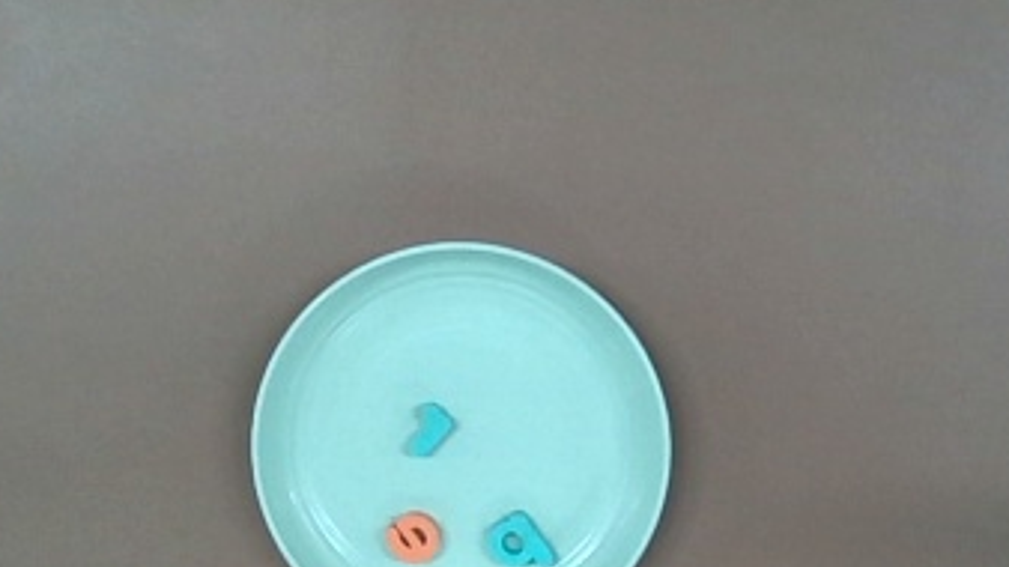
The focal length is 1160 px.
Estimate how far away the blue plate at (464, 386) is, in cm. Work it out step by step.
Actual size ~ 19.9 cm
Edges: (252, 447), (670, 447)
Size in pixels = 670 - 252 = 418 px
Distance = focal length * actual size / size in pixels = 1160 * 19.9 / 418 = 55.2 cm
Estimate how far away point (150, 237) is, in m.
0.562
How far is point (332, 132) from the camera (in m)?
0.552
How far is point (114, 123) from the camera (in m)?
0.554
